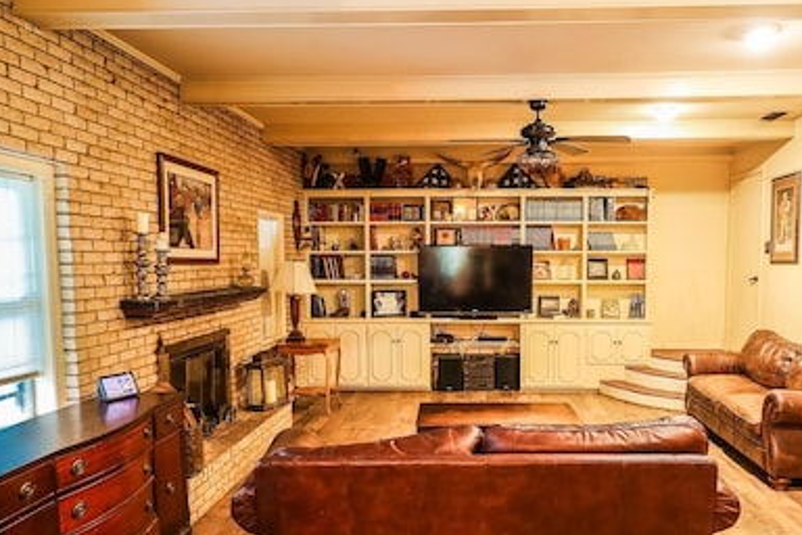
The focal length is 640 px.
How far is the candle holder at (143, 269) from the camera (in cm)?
365.8
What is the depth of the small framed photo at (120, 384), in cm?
314.5
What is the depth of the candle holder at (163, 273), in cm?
379.5
